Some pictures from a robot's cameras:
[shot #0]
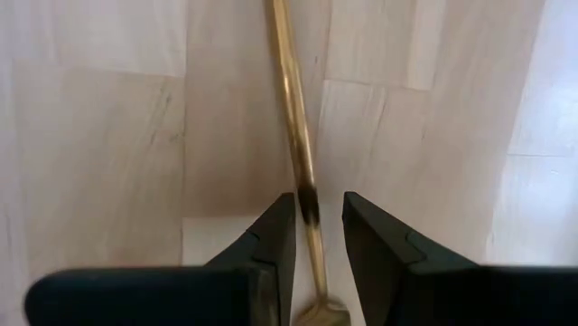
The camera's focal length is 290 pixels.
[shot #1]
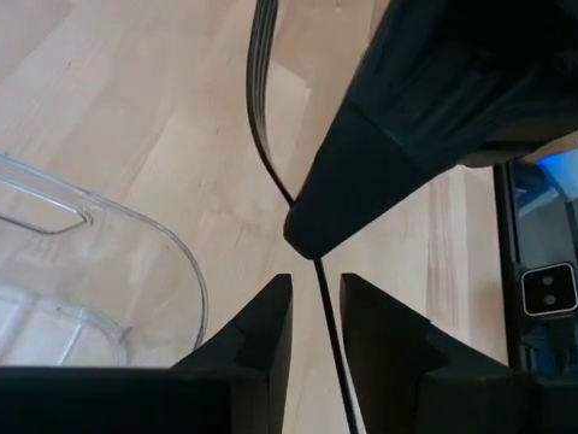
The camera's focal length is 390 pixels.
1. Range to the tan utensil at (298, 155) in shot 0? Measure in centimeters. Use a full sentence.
The camera is separated from the tan utensil at (298, 155) in shot 0 by 11.1 centimetres.
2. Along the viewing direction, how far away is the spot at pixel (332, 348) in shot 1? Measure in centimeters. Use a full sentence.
Looking through the camera, the spot at pixel (332, 348) in shot 1 is about 25.6 centimetres away.
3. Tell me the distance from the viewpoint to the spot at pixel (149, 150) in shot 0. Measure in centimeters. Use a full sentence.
The distance from the camera to the spot at pixel (149, 150) in shot 0 is 9.9 centimetres.
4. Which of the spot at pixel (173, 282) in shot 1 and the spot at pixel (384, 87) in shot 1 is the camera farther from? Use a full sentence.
Between the spot at pixel (173, 282) in shot 1 and the spot at pixel (384, 87) in shot 1, the greater distance from the camera belongs to the spot at pixel (173, 282) in shot 1.
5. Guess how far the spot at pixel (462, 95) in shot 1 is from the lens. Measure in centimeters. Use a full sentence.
The depth of the spot at pixel (462, 95) in shot 1 is 9.1 centimetres.
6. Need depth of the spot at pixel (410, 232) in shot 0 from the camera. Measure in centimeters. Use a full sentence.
Seen from the camera, the spot at pixel (410, 232) in shot 0 lies at a depth of 7.4 centimetres.
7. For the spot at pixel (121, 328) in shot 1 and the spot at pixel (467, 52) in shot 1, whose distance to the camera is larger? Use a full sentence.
Between the spot at pixel (121, 328) in shot 1 and the spot at pixel (467, 52) in shot 1, the more distant from the lens is the spot at pixel (121, 328) in shot 1.
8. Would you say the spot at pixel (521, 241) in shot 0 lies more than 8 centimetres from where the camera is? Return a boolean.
True
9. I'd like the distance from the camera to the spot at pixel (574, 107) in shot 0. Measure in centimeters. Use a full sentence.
The spot at pixel (574, 107) in shot 0 appears at a camera distance of 14.4 centimetres.
